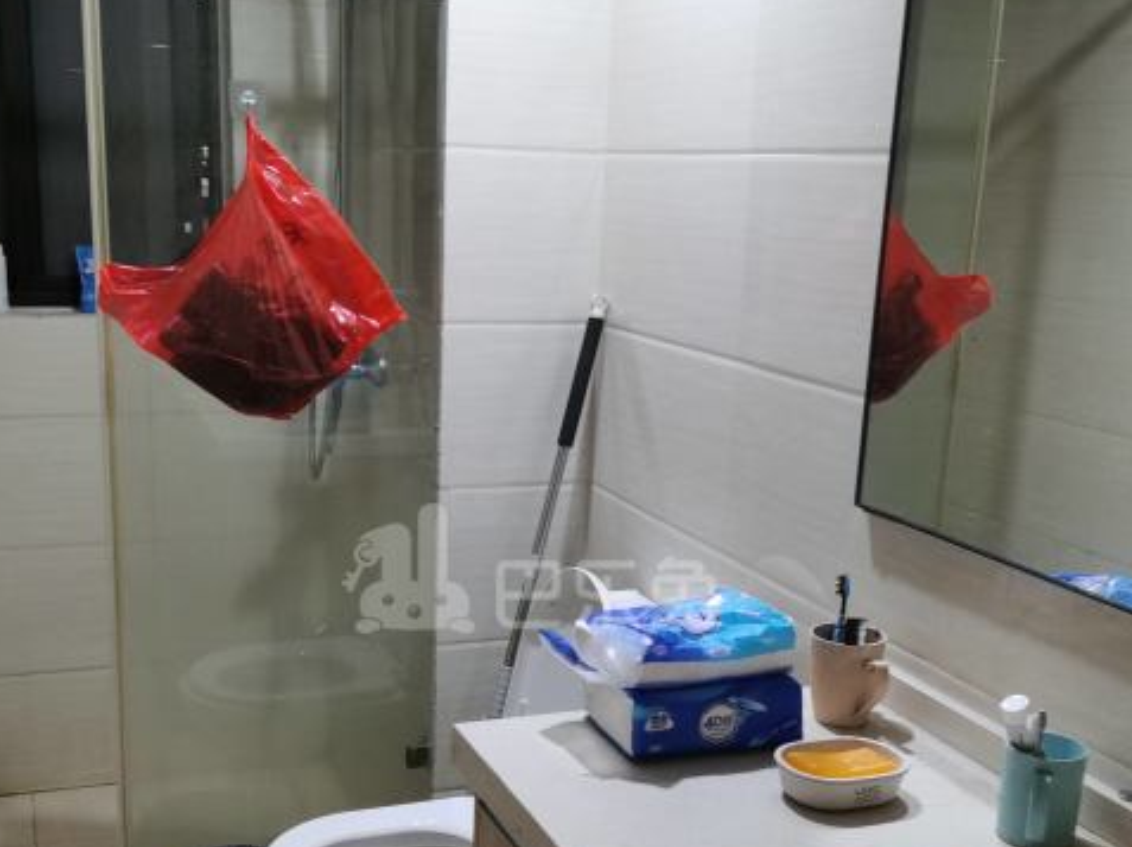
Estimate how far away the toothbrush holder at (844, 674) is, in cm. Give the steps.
Edges: (853, 618), (853, 730)
Real span ≈ 13.3 cm
Span in pixels = 730 - 618 = 112 px
Focal length ≈ 1480 px
Depth = focal length · real span / span in pixels = 1480 · 13.3 / 112 = 175.8 cm
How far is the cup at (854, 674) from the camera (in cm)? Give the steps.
Edges: (853, 618), (853, 730)
Real span ≈ 13.3 cm
Span in pixels = 730 - 618 = 112 px
Depth = focal length · real span / span in pixels = 1480 · 13.3 / 112 = 175.8 cm
